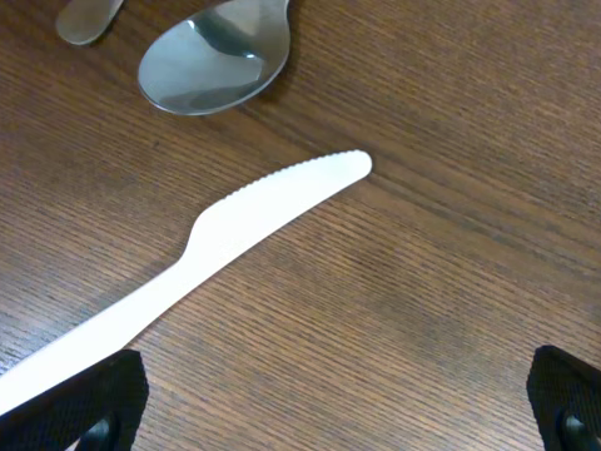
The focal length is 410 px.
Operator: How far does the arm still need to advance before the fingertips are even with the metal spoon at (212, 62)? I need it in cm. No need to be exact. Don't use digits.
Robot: Nine centimetres
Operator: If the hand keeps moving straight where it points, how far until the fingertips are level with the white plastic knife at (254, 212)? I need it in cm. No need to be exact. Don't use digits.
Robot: Eight centimetres
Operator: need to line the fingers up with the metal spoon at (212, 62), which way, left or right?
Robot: Left
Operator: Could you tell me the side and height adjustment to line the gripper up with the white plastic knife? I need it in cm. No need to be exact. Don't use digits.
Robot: Left three centimetres, up one centimetre
